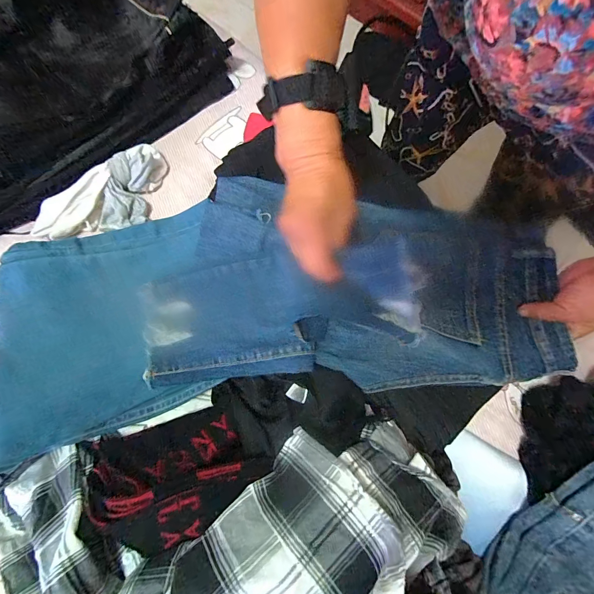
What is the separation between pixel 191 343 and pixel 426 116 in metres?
0.474

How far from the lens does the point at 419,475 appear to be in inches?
12.35

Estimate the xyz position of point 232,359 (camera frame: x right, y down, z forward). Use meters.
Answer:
(-0.077, 0.075, 0.393)

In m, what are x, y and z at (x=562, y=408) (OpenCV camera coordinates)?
(0.341, 0.144, 0.422)

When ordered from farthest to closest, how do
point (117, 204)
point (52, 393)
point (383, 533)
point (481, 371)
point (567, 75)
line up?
1. point (117, 204)
2. point (481, 371)
3. point (52, 393)
4. point (383, 533)
5. point (567, 75)

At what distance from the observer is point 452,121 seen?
0.494 meters

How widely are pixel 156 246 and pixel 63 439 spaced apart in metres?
0.244

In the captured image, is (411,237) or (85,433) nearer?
(85,433)

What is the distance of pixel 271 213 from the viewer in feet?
1.329

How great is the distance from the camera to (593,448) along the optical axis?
38.2 centimetres

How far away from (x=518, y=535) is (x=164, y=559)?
1.262 feet

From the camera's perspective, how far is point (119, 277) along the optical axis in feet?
1.424

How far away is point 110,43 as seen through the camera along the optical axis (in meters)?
0.522

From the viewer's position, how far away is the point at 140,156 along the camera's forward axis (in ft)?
1.561

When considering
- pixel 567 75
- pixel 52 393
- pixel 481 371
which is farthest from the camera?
pixel 481 371

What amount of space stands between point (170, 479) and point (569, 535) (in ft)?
1.429

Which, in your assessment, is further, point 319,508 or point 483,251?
point 483,251

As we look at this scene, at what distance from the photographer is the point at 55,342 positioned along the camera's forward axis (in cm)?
39.9

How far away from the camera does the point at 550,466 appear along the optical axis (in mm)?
398

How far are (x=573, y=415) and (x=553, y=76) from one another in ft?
1.296

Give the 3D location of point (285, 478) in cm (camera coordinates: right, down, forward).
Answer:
(-1.0, 16.5, 29.8)

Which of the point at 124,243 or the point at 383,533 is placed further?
the point at 124,243

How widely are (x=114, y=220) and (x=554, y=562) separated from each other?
26.87 inches
